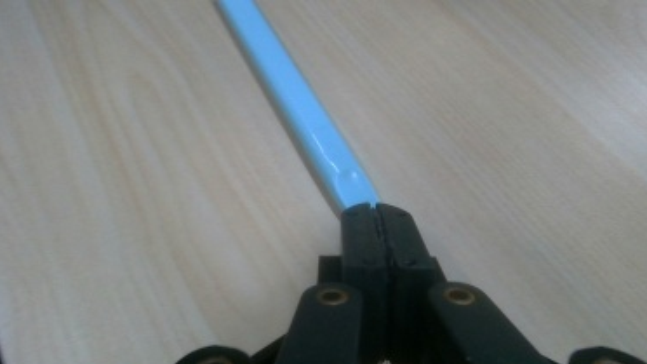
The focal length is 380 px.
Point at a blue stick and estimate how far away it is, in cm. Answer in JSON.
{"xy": [294, 108], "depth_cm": 12.9}
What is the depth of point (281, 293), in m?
0.11
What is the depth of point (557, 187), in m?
0.12
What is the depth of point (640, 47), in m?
0.15
